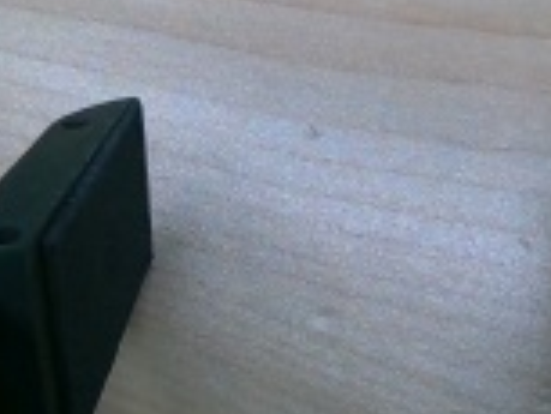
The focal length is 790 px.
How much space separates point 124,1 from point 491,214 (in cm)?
6.6

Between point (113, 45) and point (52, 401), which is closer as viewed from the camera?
point (52, 401)

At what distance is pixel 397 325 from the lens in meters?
0.103

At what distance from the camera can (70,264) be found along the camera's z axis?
0.233 feet

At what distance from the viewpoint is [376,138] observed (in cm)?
11.4

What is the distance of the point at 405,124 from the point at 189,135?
1.25 inches

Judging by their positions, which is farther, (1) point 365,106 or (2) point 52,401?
(1) point 365,106

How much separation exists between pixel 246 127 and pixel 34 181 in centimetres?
4.5

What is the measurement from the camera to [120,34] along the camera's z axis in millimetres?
123

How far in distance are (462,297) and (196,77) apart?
5.1 cm

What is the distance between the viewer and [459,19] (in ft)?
0.396

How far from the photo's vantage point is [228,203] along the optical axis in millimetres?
111

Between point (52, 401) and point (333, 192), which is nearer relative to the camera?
point (52, 401)

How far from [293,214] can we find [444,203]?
0.84 inches

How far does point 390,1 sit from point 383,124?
0.022 meters

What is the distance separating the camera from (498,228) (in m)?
0.107

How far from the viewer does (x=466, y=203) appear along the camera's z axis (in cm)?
10.9

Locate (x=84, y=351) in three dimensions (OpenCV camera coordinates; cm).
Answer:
(-1.7, 1.3, 7.5)

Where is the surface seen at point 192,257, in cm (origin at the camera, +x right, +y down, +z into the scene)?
(-1.1, 0.7, 10.8)

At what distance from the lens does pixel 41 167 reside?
78 mm

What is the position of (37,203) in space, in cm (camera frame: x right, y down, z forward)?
(-2.1, 0.0, 7.2)
